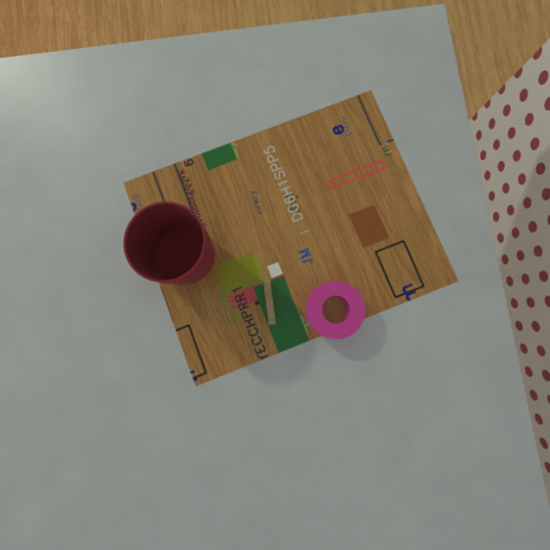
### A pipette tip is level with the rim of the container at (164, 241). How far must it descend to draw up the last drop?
7.5 cm

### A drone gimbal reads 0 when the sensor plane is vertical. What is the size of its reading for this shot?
83°

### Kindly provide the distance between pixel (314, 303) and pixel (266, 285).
5.9 cm

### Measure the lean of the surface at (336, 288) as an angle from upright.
90°

